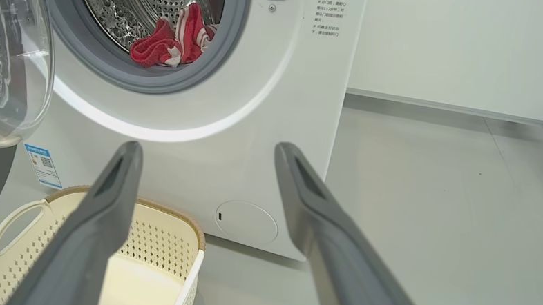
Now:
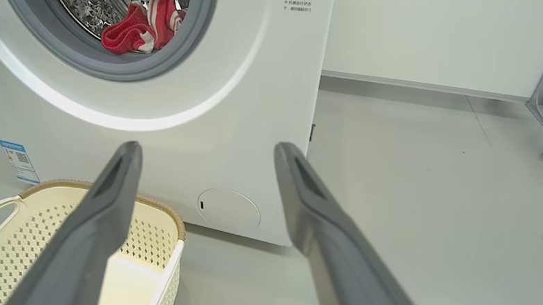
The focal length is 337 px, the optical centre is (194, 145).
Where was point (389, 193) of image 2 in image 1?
[405, 212]
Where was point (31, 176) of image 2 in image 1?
[53, 180]
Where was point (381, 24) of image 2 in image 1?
[400, 44]
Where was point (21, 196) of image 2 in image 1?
[46, 200]
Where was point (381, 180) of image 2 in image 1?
[397, 198]
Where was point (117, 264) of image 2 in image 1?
[138, 271]
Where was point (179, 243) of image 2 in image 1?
[200, 253]
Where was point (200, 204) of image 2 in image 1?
[218, 215]
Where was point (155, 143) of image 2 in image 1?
[177, 154]
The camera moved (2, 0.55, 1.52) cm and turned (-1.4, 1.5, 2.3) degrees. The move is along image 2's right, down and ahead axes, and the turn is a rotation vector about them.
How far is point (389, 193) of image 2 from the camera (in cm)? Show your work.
Match in image 1: (405, 212)
Lens distortion: small
With the camera's turn undone = (405, 212) rotated by (1.4, -1.5, -2.3) degrees = (394, 194)
Shift in x = 394 - 389 = 5 px, too small to triangulate
Depth ~ 68.9 cm
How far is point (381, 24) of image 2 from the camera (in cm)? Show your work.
Match in image 1: (400, 44)
Lens distortion: small
With the camera's turn undone = (400, 44) rotated by (1.4, -1.5, -2.3) degrees = (385, 29)
Shift in y = 29 - 24 = 5 px, too small to triangulate
Depth ~ 85.4 cm
